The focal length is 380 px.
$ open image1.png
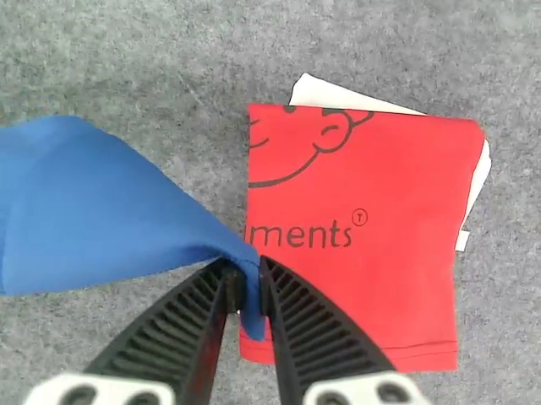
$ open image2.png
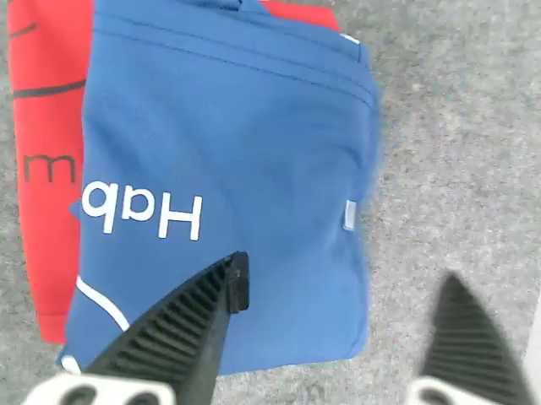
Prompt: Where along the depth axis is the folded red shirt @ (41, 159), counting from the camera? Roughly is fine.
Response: around 17 cm

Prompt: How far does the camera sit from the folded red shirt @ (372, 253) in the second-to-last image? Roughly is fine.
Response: around 25 cm

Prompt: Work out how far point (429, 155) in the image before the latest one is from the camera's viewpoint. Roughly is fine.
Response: around 24 cm

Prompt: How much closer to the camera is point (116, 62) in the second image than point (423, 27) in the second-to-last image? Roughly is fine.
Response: 11 cm

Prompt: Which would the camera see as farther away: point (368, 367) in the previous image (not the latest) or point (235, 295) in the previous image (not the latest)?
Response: point (235, 295) in the previous image (not the latest)

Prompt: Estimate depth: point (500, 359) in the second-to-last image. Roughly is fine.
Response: around 32 cm

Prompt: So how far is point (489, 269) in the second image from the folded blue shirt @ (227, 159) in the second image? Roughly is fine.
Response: around 24 cm

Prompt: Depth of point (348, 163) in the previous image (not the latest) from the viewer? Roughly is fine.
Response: around 24 cm

